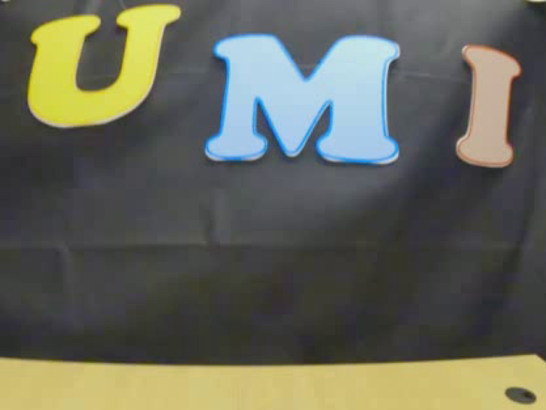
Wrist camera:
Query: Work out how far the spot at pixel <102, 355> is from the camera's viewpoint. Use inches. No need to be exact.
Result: 33 in
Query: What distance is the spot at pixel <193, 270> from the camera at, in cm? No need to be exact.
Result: 87 cm
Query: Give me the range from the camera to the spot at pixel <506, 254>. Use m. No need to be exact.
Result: 0.83 m
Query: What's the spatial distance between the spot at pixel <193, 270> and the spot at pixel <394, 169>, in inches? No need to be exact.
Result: 19 in
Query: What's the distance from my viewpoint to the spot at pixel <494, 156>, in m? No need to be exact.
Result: 0.86 m
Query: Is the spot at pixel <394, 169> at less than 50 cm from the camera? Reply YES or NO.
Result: NO
